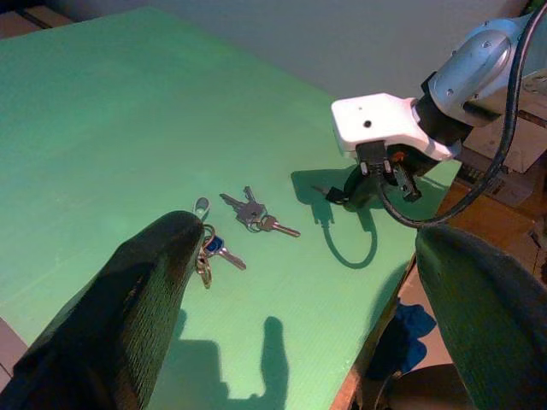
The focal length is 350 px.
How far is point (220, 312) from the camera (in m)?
0.273
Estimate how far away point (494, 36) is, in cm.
22.3
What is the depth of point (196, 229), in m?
0.097
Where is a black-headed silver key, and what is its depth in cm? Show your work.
Pixel: (268, 224)
Endpoints: (260, 221), (295, 229)
Apparent size = sqrt((295 - 260)**2 + (229 - 221)**2) = 36 px
Physical size ~ 3.5 cm
Depth = focal length * physical size / apparent size = 350 * 3.5 / 36 = 34.0 cm
